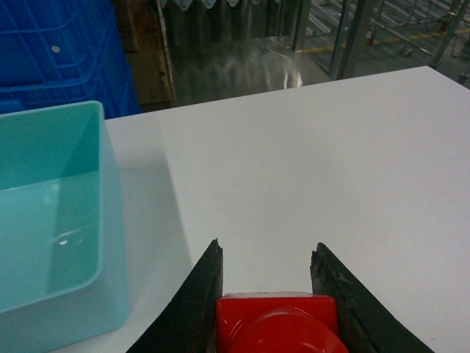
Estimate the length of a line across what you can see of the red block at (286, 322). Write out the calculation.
True size ≈ 3.2 cm
Edges: (217, 322), (336, 322)
Size in the image = 336 − 217 = 119 px
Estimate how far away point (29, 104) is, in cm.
48.6
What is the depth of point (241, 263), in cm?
31.5
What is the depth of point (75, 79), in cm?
47.6
